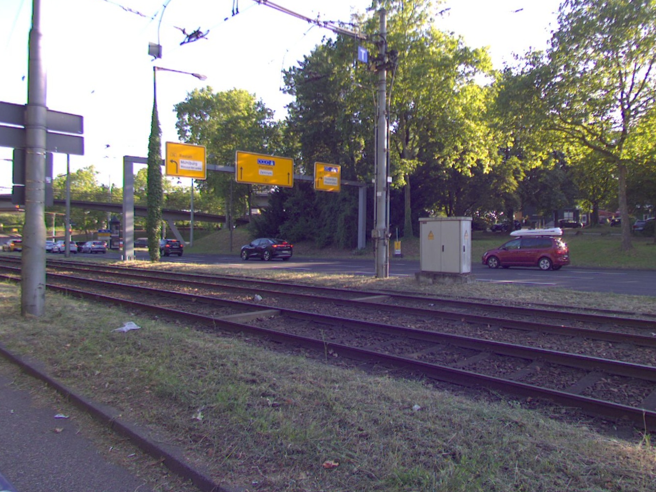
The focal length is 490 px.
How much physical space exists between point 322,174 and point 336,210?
9102mm

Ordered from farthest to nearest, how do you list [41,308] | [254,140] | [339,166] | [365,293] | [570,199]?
1. [570,199]
2. [254,140]
3. [339,166]
4. [365,293]
5. [41,308]

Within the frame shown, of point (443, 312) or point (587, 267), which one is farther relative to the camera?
point (587, 267)

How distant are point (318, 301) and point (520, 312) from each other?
4.54 meters

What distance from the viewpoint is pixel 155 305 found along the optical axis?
11.9 m

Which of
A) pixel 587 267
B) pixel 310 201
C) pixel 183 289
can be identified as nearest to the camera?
pixel 183 289

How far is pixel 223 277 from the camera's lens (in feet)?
61.8

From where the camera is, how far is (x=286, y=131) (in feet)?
173

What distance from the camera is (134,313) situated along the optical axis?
1043 centimetres

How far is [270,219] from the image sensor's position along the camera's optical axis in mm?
50530

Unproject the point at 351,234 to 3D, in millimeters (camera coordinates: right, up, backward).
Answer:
(2080, 974, -42523)

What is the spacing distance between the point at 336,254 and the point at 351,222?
3.04 m

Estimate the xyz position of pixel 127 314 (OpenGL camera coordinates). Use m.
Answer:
(-3.98, -1.31, -10.27)

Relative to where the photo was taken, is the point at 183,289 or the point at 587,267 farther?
the point at 587,267

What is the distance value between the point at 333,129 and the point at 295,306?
122ft

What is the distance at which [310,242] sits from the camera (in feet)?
156

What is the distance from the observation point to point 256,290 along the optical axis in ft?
49.0

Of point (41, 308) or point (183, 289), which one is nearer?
point (41, 308)

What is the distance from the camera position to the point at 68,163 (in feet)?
120

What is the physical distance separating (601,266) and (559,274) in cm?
562

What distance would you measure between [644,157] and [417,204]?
19.0 meters

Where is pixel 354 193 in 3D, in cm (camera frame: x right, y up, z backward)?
(257, 478, -4568)

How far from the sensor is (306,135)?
4844cm
